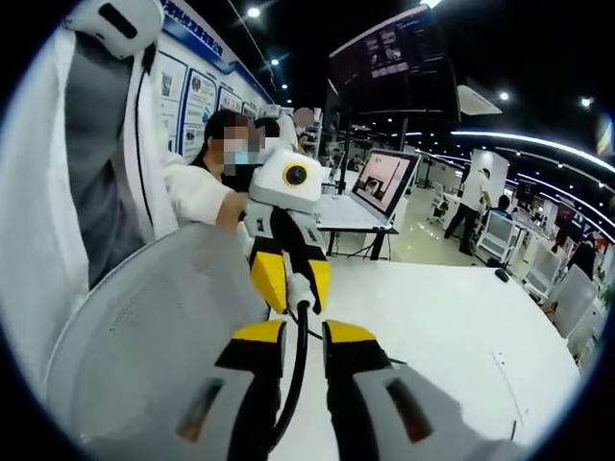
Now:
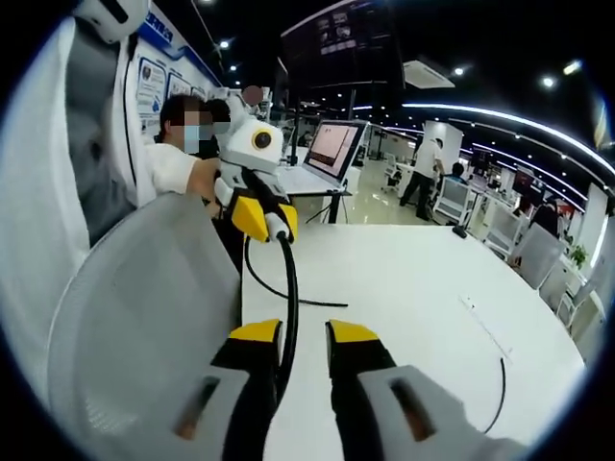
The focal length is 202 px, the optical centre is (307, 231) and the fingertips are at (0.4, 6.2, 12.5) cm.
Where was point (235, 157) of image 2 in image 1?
[265, 195]
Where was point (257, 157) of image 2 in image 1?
[290, 195]
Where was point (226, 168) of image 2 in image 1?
[252, 208]
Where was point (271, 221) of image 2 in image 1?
[293, 286]
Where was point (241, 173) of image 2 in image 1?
[271, 214]
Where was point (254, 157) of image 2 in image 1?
[286, 195]
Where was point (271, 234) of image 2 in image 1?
[290, 305]
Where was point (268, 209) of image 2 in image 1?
[295, 266]
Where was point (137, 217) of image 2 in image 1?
[154, 250]
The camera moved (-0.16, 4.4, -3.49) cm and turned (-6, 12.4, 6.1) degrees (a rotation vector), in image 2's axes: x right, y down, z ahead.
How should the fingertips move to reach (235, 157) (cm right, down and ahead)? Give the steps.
Same point in image 1: (265, 195)
Lens distortion: too large to triangulate
Depth ≈ 22.2 cm
Right of the camera ≈ -8.6 cm
Down from the camera ≈ -8.9 cm
Offset = (right, down, depth) − fingertips = (-8.6, -8.9, 22.2) − (0.4, 6.2, 12.5) = (-9.0, -15.1, 9.7) cm
Would the fingertips close on that exact spot? no
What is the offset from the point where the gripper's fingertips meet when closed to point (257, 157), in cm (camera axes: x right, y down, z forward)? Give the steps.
Same point in image 1: (290, 195)
Lens distortion: too large to triangulate
Depth ≈ 23.3 cm
Right of the camera ≈ -6.2 cm
Down from the camera ≈ -9.1 cm
Offset = (right, down, depth) − fingertips = (-6.2, -9.1, 23.3) − (0.4, 6.2, 12.5) = (-6.6, -15.3, 10.8) cm
Would the fingertips close on that exact spot? no
